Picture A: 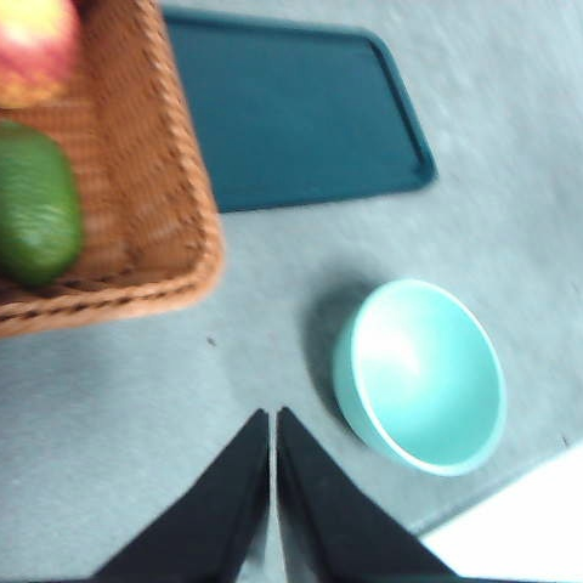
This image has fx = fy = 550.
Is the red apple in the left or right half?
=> Left.
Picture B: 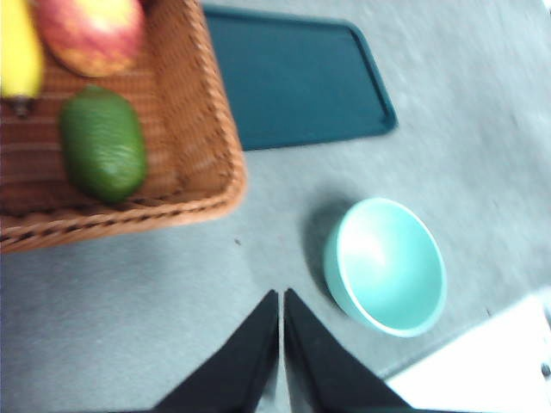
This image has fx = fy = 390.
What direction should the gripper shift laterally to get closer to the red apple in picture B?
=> Left.
